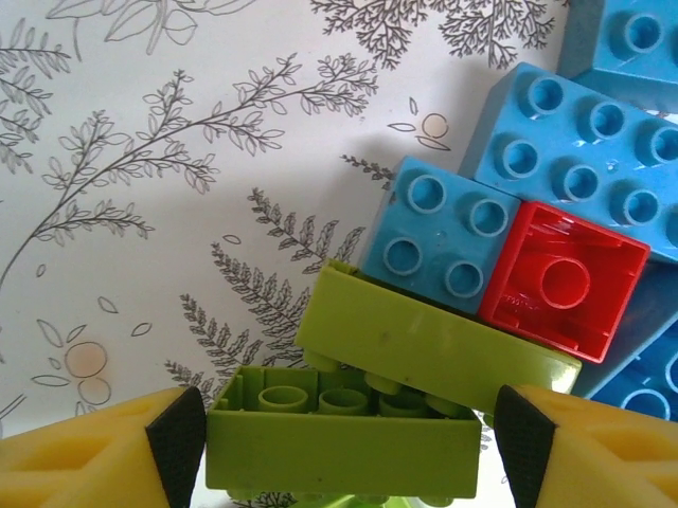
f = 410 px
quick q: the spot at (643, 248) under 50 mm from the cam?
No
I'd like the distance from the camera to the blue brick at (445, 237). Reply in plain English.
Looking through the camera, the blue brick at (445, 237) is about 101 mm away.
Is the spot at (24, 124) less than 80 mm from the camera?
No
The lime green brick at (339, 454) is how far from the camera? Reply in plain English.
Along the camera's viewing axis, the lime green brick at (339, 454) is 93 mm out.
Going by depth from the camera, is the spot at (574, 350) the nearer one relative to the spot at (278, 341)?
Yes
